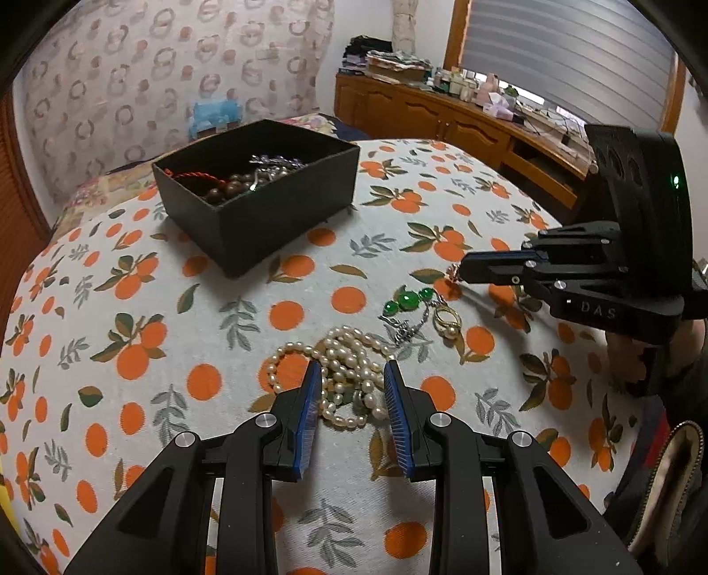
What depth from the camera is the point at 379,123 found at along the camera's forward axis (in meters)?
1.565

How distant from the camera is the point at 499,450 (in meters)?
0.067

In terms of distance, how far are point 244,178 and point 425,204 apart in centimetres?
17.2

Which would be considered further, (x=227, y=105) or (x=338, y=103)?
(x=338, y=103)

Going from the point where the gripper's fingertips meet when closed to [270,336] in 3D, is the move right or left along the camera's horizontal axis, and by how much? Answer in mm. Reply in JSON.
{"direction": "left", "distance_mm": 47}

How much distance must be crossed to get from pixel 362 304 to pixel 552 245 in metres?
0.140

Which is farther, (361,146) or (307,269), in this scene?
(361,146)

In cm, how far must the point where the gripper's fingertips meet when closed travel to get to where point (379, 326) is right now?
3.8

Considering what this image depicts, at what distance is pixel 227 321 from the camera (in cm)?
14.8

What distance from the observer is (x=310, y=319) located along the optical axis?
15.7 centimetres

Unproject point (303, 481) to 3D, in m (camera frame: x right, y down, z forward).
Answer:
(-0.023, 0.082, 0.103)

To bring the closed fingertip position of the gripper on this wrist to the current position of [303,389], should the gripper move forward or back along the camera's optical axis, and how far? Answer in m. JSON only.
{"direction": "back", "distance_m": 0.034}

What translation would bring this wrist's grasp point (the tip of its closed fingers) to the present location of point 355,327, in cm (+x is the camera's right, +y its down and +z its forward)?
(0.1, -2.0, 2.5)

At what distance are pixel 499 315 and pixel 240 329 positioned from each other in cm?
17.1

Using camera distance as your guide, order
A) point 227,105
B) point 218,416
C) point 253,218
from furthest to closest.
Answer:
point 227,105 → point 253,218 → point 218,416

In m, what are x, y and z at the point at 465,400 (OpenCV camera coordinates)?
(0.062, 0.055, 0.135)

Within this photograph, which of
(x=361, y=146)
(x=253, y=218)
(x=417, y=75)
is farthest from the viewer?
(x=417, y=75)

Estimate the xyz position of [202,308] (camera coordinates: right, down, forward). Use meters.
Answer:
(-0.095, 0.005, 0.151)

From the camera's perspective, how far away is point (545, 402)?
136mm

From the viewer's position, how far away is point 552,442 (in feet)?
0.388

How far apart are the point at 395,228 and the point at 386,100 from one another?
1.738m

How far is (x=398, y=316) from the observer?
0.542 feet

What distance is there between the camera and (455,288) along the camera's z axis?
0.606ft

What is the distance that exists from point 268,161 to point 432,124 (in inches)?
56.93

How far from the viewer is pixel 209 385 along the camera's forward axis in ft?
0.406

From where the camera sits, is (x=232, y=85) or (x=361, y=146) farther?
(x=232, y=85)

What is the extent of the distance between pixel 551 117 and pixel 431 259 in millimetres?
1684
